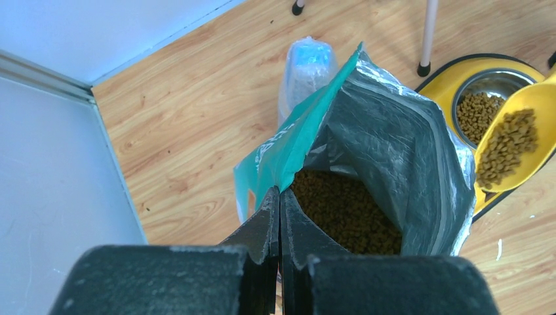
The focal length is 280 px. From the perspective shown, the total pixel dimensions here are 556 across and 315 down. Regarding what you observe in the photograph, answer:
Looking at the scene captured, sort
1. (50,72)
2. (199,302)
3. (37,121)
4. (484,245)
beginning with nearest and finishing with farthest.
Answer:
1. (199,302)
2. (484,245)
3. (37,121)
4. (50,72)

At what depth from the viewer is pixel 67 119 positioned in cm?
54.6

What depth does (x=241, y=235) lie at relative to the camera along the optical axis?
8.6cm

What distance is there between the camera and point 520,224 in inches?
17.19

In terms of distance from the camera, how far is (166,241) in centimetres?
53.4

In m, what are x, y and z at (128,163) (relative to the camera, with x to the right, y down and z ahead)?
(-0.307, 0.007, 0.560)

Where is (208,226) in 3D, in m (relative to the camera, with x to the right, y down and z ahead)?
(-0.137, 0.121, 0.523)

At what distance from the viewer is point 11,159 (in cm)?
41.6

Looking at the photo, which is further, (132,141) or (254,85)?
(132,141)

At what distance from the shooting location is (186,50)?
0.560 meters

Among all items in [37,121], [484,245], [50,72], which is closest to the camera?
[484,245]

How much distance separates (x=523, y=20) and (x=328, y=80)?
402 millimetres

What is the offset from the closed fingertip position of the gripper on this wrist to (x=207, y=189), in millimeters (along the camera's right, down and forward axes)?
(-140, 38, 379)

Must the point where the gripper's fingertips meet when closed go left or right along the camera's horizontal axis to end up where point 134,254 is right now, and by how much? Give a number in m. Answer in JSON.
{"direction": "left", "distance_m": 0.016}

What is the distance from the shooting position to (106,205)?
53.3 centimetres

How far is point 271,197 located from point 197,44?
520 mm

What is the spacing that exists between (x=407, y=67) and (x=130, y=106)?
53.2 centimetres

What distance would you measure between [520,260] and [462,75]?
0.298 m

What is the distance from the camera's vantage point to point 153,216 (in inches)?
21.36

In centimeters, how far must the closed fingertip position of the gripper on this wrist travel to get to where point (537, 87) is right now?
30.1

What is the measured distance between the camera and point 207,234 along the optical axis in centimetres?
52.2

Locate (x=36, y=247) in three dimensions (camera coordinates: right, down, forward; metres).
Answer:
(-0.345, 0.122, 0.392)

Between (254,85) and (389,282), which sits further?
(254,85)

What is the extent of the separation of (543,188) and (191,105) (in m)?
0.613

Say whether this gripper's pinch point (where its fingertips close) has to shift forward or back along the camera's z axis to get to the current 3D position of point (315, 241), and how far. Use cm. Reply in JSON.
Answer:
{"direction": "back", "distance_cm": 6.7}

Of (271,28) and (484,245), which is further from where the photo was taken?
(271,28)

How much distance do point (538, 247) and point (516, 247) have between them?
0.096 feet
